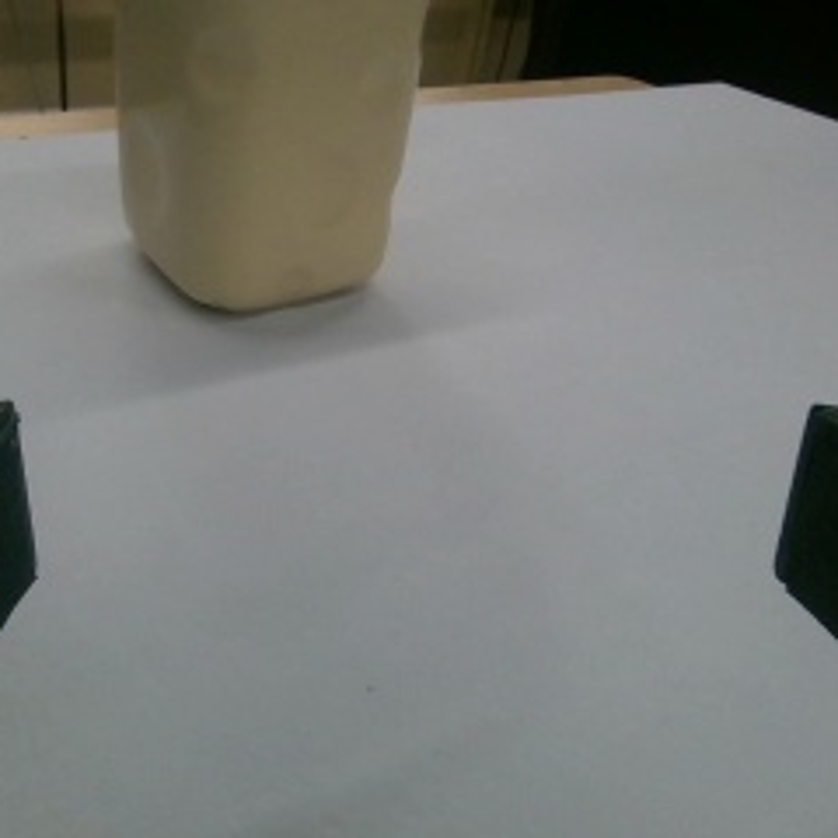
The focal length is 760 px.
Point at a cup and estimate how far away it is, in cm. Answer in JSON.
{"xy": [267, 148], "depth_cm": 23.0}
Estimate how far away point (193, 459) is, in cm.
21.3
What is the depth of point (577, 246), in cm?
35.7
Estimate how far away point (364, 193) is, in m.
0.261
